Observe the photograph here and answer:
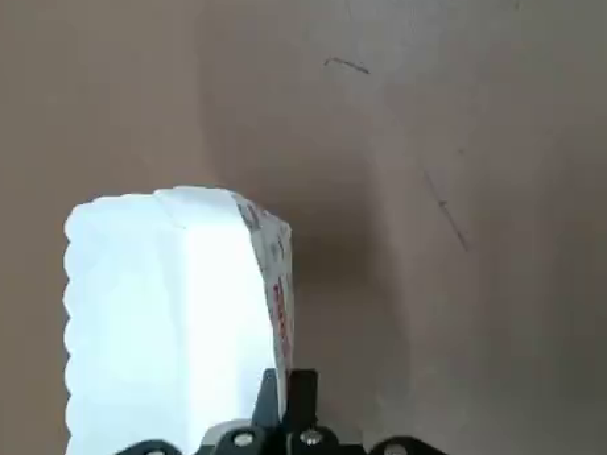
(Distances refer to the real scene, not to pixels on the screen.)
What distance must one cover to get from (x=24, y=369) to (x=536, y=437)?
0.291 metres

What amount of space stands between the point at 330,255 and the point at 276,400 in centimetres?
11.6

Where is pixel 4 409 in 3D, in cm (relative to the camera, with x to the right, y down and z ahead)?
(-19.0, 11.6, 33.3)

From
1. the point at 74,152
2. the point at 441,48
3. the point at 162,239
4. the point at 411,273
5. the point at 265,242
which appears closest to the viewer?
the point at 265,242

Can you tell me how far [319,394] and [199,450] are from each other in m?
0.154

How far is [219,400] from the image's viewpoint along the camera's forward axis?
17.7cm

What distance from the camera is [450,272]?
224 mm

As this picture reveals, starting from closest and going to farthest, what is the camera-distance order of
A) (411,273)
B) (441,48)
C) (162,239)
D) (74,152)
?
(162,239)
(441,48)
(411,273)
(74,152)

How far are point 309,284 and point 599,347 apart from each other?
12.9 centimetres

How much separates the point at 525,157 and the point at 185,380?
0.517 feet

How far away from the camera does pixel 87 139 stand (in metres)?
0.269

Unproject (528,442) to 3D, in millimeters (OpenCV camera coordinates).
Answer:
(102, 98, 229)

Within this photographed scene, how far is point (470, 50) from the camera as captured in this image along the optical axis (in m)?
0.202

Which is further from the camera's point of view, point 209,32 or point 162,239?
point 209,32

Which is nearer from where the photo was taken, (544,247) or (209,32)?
(544,247)

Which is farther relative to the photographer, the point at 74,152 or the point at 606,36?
the point at 74,152

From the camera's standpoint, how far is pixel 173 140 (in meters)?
0.253

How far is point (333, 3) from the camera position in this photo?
0.705ft

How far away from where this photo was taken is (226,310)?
7.03 inches

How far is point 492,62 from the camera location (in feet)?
0.657

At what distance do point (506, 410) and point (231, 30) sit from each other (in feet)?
0.700

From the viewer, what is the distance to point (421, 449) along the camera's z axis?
103mm

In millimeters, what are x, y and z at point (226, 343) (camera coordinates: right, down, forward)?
(-26, 40, 178)
